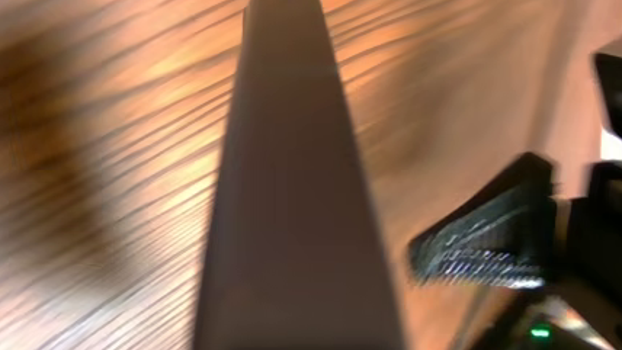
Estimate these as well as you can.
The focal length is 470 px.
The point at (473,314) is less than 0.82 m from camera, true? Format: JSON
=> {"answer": true}
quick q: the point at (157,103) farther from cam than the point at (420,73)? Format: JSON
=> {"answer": false}
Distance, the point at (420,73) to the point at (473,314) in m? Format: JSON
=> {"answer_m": 0.258}
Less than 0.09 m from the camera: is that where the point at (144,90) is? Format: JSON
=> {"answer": false}
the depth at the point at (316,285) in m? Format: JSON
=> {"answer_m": 0.043}
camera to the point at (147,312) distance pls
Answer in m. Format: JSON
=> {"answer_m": 0.175}
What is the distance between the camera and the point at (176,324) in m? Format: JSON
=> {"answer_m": 0.188}
